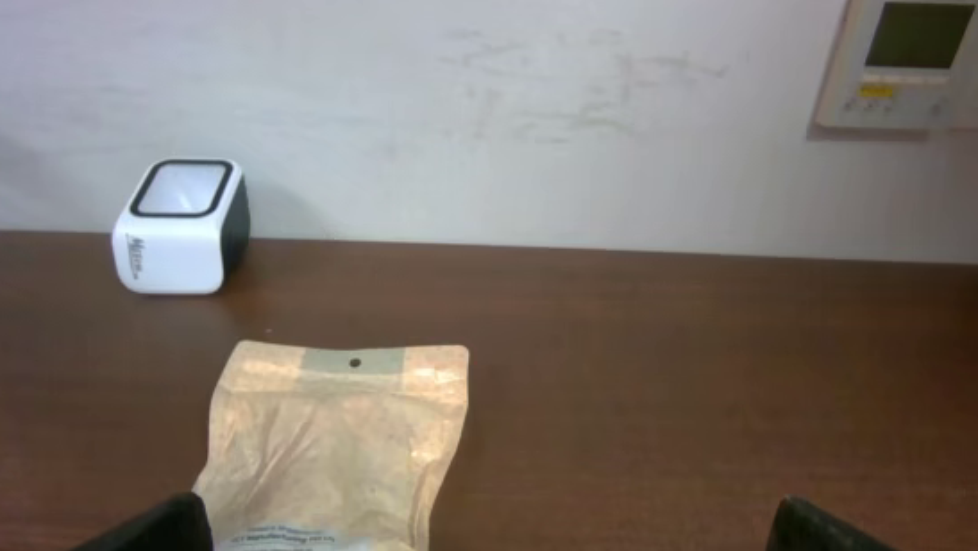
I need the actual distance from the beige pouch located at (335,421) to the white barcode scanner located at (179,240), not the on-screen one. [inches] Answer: 10.4 inches
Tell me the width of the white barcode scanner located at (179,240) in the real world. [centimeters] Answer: 11.7 centimeters
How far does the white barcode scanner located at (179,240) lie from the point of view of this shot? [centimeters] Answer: 48.5 centimeters
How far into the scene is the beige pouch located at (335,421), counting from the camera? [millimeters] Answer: 326 millimeters
